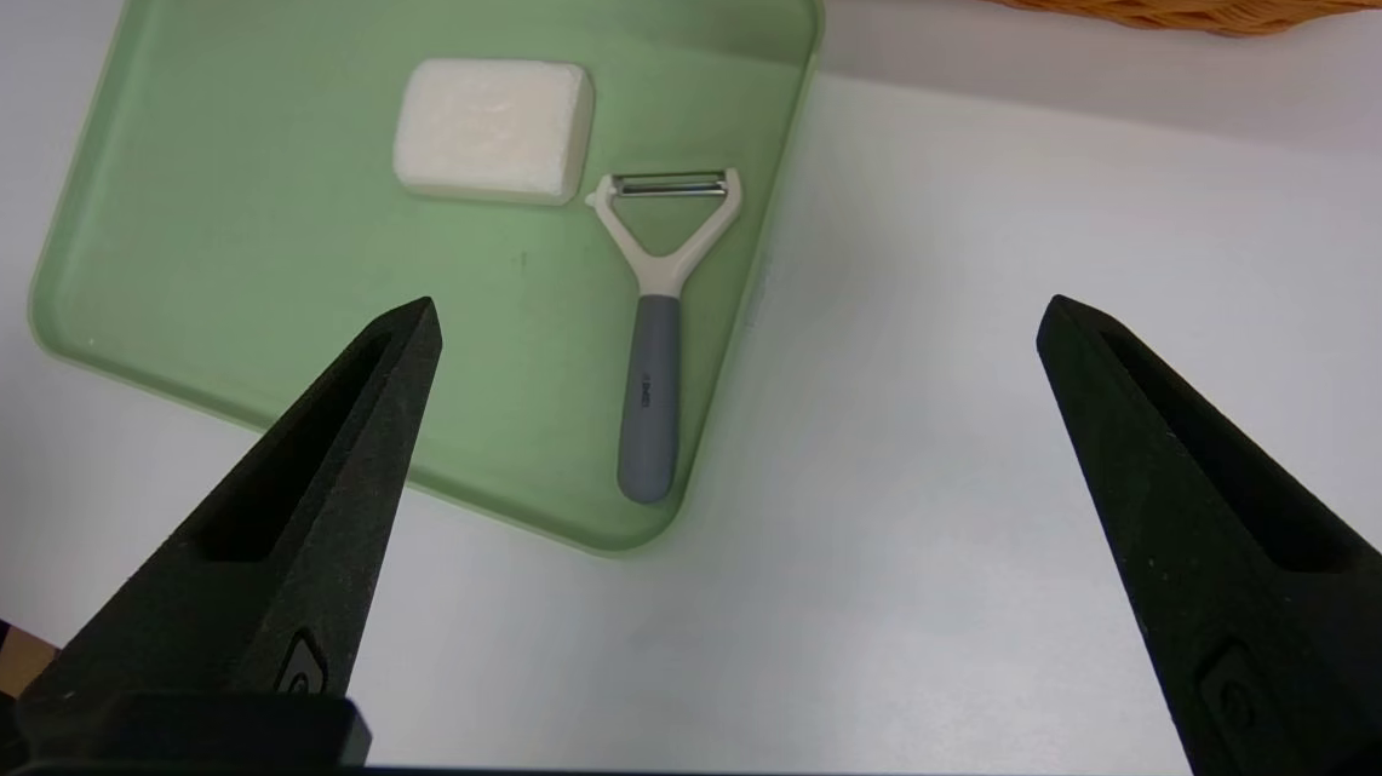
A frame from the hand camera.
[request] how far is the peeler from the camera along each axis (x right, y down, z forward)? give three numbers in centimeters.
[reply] -0.8, 2.6, 31.9
